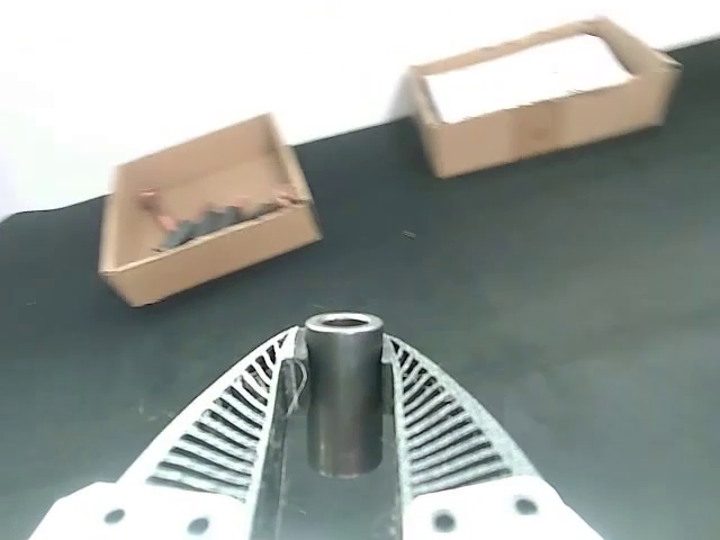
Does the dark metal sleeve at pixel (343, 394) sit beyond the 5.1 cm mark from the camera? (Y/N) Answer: Y
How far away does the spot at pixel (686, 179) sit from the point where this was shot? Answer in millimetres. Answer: 355
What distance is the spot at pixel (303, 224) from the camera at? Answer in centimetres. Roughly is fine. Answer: 40
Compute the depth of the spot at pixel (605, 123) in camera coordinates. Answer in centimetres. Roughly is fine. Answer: 40
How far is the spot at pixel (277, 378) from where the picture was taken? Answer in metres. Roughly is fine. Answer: 0.11
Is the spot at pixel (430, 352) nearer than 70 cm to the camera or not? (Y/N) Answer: Y
